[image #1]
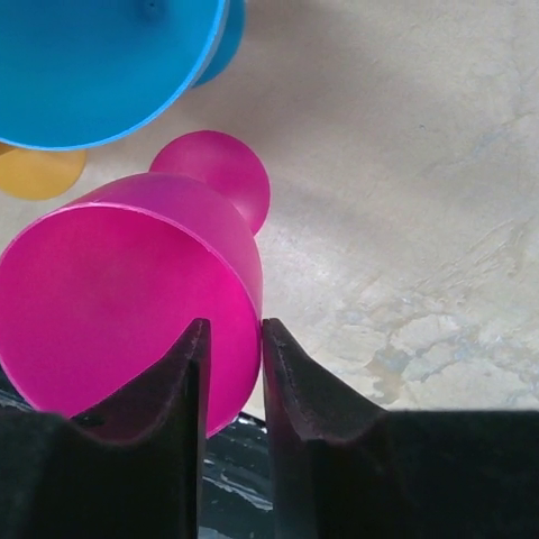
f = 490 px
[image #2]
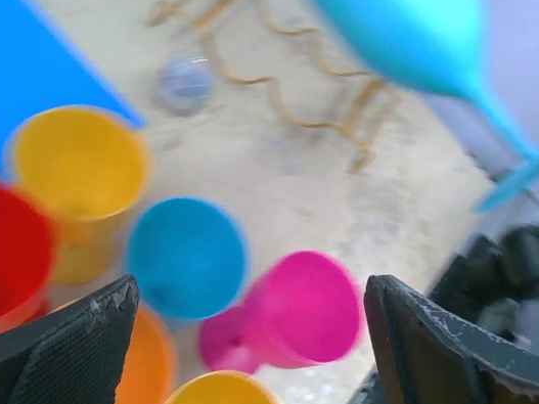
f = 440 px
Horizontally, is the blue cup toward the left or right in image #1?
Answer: Left
